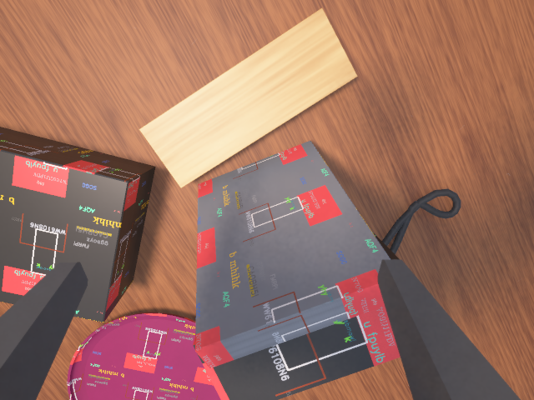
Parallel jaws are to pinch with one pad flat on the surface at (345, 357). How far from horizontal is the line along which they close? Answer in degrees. 90 deg.
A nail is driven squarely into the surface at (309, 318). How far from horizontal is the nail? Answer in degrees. 70 deg.
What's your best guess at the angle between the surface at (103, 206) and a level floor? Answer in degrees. 0 deg.
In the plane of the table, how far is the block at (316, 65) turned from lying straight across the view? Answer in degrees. 32 deg.
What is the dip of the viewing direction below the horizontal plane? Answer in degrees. 75 deg.
